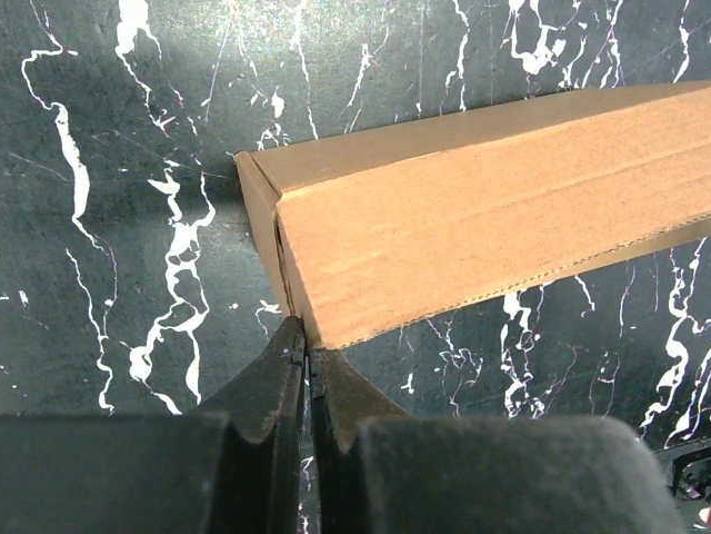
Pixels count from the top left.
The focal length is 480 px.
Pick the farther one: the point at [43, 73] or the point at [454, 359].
point at [454, 359]

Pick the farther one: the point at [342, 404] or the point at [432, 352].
point at [432, 352]

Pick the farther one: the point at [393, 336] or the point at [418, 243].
point at [393, 336]

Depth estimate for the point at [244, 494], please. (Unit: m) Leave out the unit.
0.048

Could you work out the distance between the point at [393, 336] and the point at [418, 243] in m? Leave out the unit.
0.164

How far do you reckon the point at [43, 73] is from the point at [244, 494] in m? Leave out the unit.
0.200

